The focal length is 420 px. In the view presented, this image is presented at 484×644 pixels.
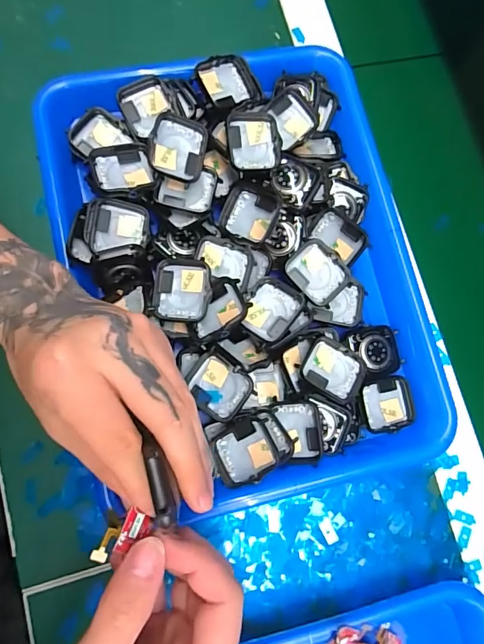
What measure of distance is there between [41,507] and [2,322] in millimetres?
143

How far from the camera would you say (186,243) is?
304mm

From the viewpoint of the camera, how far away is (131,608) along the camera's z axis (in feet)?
0.569

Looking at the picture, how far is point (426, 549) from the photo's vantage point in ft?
1.001

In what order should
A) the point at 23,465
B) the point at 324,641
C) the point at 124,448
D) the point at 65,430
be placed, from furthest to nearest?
the point at 23,465 → the point at 324,641 → the point at 65,430 → the point at 124,448

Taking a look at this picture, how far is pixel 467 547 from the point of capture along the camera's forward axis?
0.307 metres

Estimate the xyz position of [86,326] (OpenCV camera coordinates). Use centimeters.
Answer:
(-6.7, 0.2, 18.2)

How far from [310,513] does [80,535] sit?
161 millimetres

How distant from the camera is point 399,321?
1.050ft

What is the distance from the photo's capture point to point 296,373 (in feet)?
0.984

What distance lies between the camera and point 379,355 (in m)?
0.310

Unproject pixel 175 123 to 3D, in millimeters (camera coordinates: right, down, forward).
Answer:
(-46, -139, 295)

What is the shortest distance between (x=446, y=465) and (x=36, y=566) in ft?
0.986

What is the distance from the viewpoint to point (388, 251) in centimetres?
32.0

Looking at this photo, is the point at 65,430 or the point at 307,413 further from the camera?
the point at 307,413

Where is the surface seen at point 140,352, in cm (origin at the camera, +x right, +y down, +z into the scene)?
(-4.5, 1.4, 18.6)

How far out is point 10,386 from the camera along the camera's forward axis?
30.3 centimetres

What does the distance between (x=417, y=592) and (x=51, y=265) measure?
1.025 ft

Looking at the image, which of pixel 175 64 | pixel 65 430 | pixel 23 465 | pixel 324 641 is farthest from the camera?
pixel 175 64

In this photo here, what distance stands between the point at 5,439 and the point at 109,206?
0.180 meters

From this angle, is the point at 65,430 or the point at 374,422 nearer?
the point at 65,430
